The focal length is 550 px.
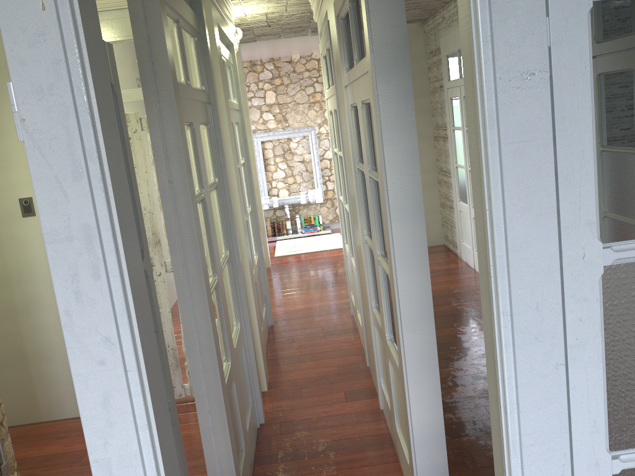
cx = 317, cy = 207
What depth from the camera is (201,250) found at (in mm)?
2235

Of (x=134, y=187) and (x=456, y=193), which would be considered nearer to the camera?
(x=134, y=187)

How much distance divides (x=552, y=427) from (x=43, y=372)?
3.84 m

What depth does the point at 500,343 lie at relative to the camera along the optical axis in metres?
1.05

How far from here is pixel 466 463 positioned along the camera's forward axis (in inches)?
116

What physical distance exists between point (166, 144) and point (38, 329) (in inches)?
98.8

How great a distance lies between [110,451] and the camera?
102cm

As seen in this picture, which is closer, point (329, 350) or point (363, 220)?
point (363, 220)

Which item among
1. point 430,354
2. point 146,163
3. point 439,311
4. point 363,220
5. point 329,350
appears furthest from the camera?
point 439,311

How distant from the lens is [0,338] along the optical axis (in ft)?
12.8

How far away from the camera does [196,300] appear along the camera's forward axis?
2223 millimetres

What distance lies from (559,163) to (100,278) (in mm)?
847

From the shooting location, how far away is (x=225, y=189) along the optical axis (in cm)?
336

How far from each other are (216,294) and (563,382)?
2007mm

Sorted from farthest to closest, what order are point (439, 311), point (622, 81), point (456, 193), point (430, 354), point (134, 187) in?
point (456, 193) > point (439, 311) > point (430, 354) > point (134, 187) > point (622, 81)

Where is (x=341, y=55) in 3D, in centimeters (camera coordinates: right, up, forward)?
(14, 90, 324)

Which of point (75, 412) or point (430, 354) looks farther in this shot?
point (75, 412)

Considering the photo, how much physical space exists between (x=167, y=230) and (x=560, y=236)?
1.56 meters

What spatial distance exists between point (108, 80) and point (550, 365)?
3.27 ft

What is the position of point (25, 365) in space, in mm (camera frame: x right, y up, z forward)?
(-2091, -1131, 3927)

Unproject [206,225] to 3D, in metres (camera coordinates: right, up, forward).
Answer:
(-0.55, -0.09, 2.73)

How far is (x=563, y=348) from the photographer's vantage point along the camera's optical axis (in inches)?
40.7

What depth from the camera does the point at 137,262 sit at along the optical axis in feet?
3.53
